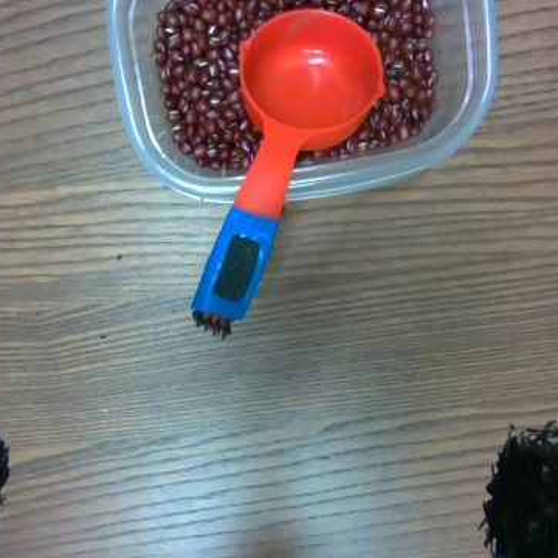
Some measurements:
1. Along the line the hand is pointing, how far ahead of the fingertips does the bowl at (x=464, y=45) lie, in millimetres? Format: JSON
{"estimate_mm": 165}
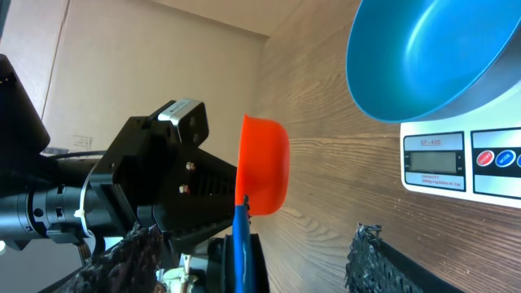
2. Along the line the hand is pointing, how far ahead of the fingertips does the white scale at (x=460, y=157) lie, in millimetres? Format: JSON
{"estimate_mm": 147}
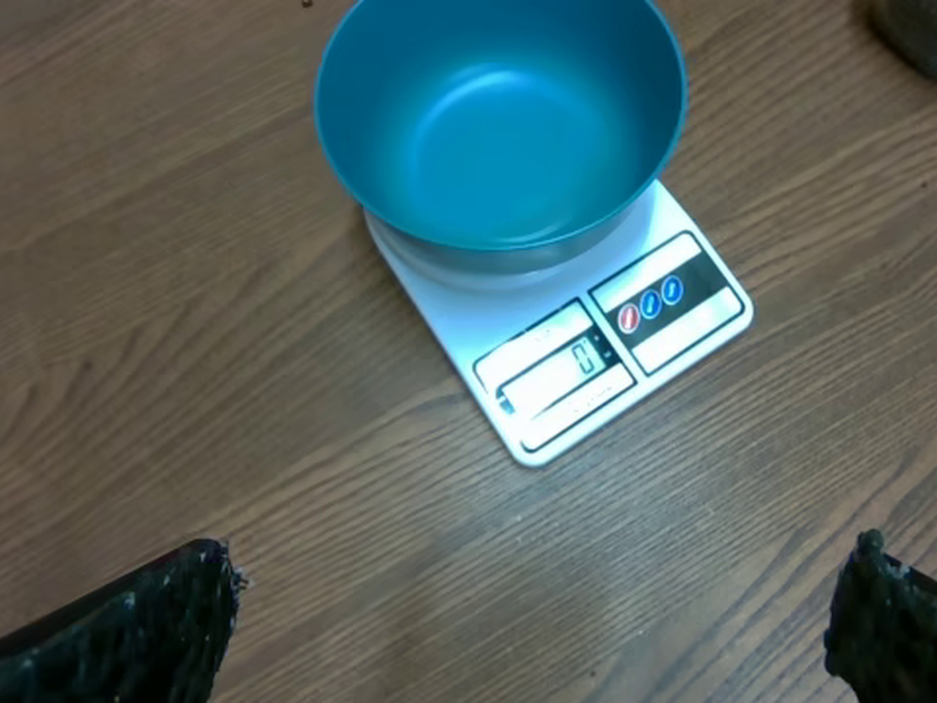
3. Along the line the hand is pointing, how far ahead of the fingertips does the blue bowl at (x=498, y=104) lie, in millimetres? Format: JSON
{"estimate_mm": 303}
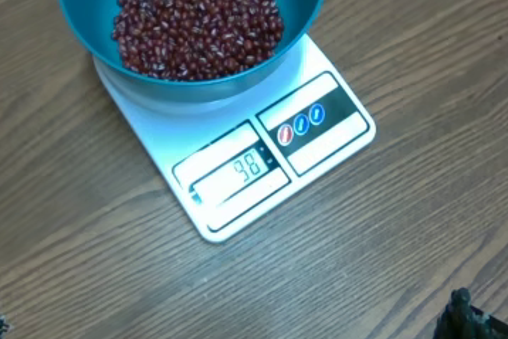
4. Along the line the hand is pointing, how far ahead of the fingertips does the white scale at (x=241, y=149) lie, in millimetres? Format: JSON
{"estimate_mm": 232}
